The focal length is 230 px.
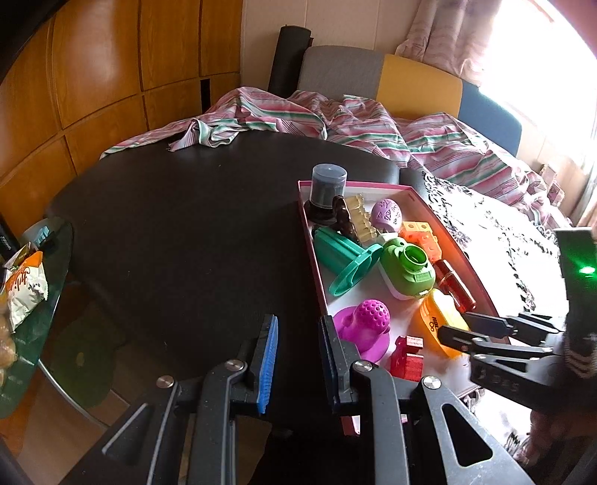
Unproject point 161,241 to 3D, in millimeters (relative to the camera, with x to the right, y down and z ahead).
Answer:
(-172, -24, 255)

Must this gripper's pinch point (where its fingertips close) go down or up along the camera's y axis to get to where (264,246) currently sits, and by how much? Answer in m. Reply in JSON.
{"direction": "up", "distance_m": 0.052}

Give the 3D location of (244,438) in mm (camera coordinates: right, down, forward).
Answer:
(-38, 130, 129)

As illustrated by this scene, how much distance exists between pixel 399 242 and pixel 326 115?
2.186 ft

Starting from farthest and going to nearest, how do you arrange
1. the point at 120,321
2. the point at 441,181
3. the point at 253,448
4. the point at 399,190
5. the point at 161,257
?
1. the point at 441,181
2. the point at 399,190
3. the point at 161,257
4. the point at 120,321
5. the point at 253,448

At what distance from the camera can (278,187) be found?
346 mm

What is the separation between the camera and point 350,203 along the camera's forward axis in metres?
0.224

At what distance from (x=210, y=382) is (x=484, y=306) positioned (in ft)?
0.871

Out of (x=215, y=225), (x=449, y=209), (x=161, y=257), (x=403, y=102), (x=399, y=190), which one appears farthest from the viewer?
(x=403, y=102)

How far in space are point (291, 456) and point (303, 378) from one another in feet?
0.215

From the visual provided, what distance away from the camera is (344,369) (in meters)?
0.078

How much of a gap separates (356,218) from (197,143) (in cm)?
47.2

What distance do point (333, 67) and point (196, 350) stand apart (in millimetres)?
1129

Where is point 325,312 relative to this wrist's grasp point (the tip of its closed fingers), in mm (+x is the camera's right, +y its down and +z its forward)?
(23, 5, 41)

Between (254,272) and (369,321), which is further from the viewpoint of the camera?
(254,272)

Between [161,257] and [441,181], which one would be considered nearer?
[161,257]

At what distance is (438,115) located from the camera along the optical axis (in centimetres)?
61.7

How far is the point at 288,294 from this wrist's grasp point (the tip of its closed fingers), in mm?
88

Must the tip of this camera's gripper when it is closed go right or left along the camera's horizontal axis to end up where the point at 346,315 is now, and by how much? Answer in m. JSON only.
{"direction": "right", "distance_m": 0.041}

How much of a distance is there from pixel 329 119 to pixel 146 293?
0.732 m

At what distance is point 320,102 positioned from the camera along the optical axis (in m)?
0.769

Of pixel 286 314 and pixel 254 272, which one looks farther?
pixel 254 272

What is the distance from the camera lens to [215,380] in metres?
0.068

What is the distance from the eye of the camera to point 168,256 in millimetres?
240

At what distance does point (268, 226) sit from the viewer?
0.283 meters

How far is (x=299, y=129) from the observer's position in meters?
0.580

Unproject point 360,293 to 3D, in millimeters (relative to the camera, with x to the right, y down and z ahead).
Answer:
(63, 31, 216)
